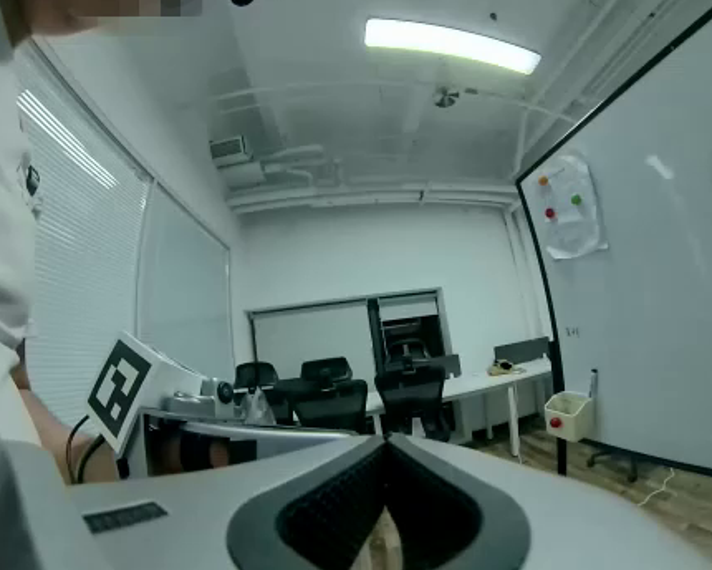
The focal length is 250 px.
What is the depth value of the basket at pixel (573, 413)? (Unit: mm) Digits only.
485

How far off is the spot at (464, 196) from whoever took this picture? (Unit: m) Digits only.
2.764

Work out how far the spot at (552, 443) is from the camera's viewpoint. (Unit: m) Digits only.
1.641

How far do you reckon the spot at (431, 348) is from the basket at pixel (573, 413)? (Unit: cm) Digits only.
227.0

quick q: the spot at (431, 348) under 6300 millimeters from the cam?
Yes

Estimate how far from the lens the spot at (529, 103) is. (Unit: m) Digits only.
1.642

